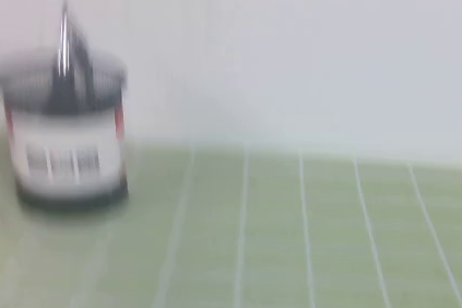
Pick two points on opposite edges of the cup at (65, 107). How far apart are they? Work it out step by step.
Real size ~ 8.0 cm
Edge pixels: (7, 120), (122, 95)
Apparent size = sqrt((122 - 7)**2 + (120 - 95)**2) = 118 px
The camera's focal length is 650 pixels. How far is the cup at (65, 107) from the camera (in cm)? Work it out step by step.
Distance from the camera = focal length * real size / apparent size = 650 * 8.0 / 118 = 44.1 cm
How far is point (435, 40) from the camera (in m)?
0.54
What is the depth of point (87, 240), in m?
0.42
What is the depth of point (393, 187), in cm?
53.1
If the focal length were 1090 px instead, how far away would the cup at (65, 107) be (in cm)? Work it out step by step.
Distance from the camera = focal length * real size / apparent size = 1090 * 8.0 / 118 = 73.9 cm
